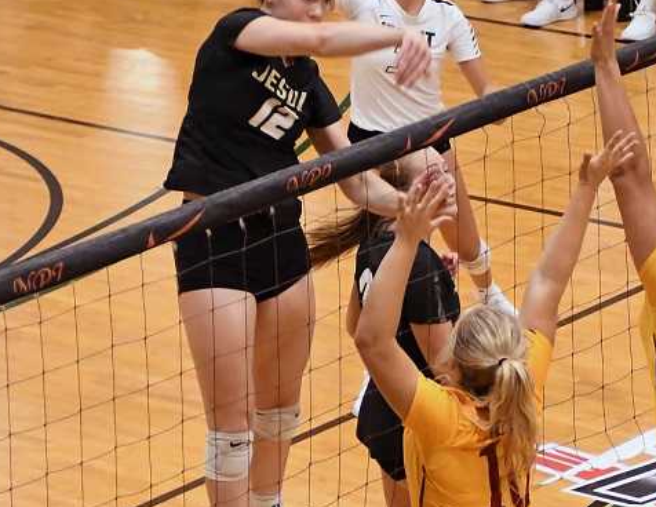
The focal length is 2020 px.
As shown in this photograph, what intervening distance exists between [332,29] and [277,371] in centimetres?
118

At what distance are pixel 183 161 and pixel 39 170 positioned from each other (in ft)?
17.6

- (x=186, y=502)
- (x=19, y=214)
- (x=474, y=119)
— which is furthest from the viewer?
(x=19, y=214)

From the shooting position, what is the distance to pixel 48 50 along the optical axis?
1343 centimetres

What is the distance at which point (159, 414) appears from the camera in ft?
27.4

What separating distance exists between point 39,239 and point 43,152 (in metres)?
1.38

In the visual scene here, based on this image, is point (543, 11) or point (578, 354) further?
point (543, 11)

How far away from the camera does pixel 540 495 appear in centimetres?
752

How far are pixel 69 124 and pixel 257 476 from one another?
587cm

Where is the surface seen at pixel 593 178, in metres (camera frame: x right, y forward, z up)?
(0.67, 5.06, 0.19)

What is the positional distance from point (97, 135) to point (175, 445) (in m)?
4.05

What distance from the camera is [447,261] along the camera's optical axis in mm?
6787

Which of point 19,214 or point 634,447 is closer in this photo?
point 634,447

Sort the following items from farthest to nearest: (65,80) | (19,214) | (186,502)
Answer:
(65,80)
(19,214)
(186,502)

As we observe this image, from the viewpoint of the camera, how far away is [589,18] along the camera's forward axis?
1370cm

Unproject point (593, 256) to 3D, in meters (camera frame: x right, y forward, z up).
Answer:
(1.28, 9.69, -0.02)

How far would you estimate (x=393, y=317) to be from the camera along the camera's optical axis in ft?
15.9

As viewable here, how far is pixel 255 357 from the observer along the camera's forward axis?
6228 mm

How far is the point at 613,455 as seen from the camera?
781 centimetres

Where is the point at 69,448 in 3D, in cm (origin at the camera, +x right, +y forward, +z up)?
(-103, 808, -78)

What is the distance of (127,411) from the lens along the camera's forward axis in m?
8.37

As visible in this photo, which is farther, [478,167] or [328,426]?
[478,167]

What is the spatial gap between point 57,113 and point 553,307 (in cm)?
747
